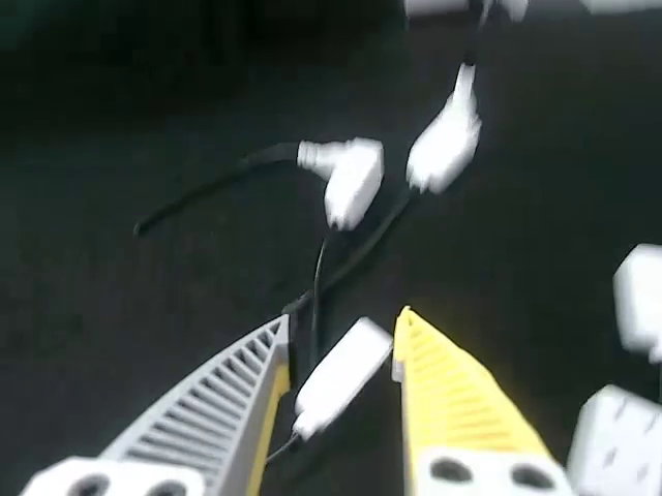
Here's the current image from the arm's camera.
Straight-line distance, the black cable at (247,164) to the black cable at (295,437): 18.3cm.
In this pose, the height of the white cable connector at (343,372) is 2.0cm.
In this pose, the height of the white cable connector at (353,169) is 2.6cm.
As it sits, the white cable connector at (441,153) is 4.2cm tall.
